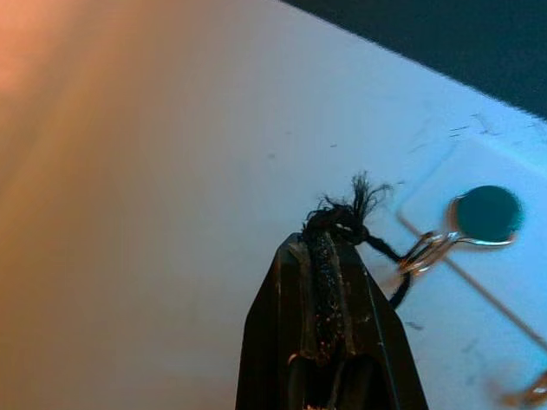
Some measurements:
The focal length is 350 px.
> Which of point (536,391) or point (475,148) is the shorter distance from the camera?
Point (536,391).
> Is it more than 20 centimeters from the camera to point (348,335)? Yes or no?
No.
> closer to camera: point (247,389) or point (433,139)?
Point (247,389).
